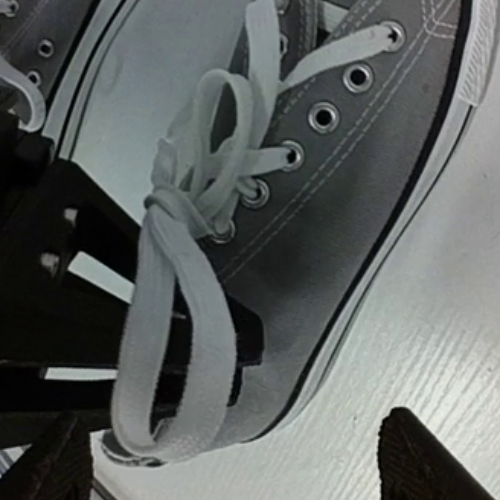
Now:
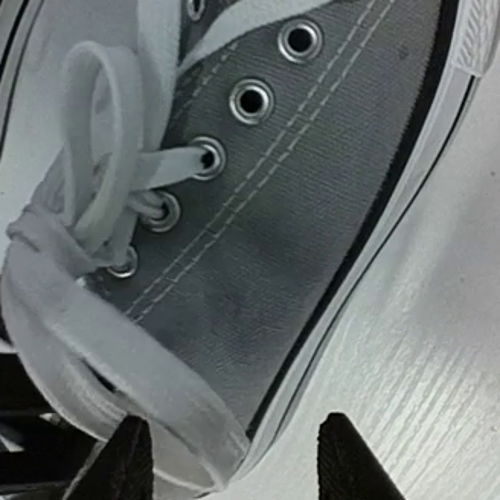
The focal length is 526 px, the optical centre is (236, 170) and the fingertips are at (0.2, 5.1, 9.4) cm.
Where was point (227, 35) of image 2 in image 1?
[310, 72]
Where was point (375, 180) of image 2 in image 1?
[405, 174]
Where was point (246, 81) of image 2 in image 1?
[320, 103]
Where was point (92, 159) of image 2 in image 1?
[210, 152]
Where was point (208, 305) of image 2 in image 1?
[280, 268]
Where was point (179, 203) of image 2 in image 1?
[269, 188]
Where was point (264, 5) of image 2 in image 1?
[337, 52]
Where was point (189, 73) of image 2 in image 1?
[281, 96]
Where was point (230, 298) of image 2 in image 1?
[302, 258]
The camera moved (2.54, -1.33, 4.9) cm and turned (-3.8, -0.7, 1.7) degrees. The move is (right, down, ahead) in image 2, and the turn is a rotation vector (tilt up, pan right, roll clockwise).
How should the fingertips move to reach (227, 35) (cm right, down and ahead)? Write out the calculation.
In image 1: (310, 72)
Lens distortion: small
With the camera's turn undone = (310, 72) rotated by (3.8, 0.7, -1.7) degrees = (314, 33)
Disparity in x = 314 - 227 = 87 px
Pixels from centre = 314 - 236 = 78 px
Depth = (focal length * move right - pixels from centre * move ahead) / disparity = (526 * 2.54 - 78 * 4.9) / 87 = (1336.04 - 382.2) / 87 = 953.84 / 87 = 11.0 cm
Right of the camera = (x - centre x) * depth / focal length = (227 - 236) * 11.0 / 526 = -0.2 cm
Down from the camera = (y - centre y) * depth / focal length = (35 - 170) * 11.0 / 526 = -2.8 cm
Offset = (right, down, depth) - fingertips = (-0.2, -2.8, 11.0) - (0.2, 5.1, 9.4) = (-0.4, -7.9, 1.6) cm
Is that point where the fingertips would close? no
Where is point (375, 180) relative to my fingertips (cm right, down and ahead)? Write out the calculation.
In image 1: (405, 174)
Lens distortion: small
With the camera's turn undone = (405, 174) rotated by (3.8, 0.7, -1.7) degrees = (412, 134)
Disparity in y = 134 - 180 = -46 px
Pixels from centre = 134 - 170 = -36 px
Depth = (focal length * move down - pixels from centre * move ahead) / disparity = (526 * (-1.33) - (-36) * 4.9) / (-46) = (-699.58 - (-176.4)) / (-46) = -523.18 / (-46) = 11.4 cm
Right of the camera = (x - centre x) * depth / focal length = (375 - 236) * 11.4 / 526 = 3.0 cm
Down from the camera = (y - centre y) * depth / focal length = (180 - 170) * 11.4 / 526 = 0.2 cm
Offset = (right, down, depth) - fingertips = (3.0, 0.2, 11.4) - (0.2, 5.1, 9.4) = (2.8, -4.9, 2.0) cm
Is that point where the fingertips would close? no
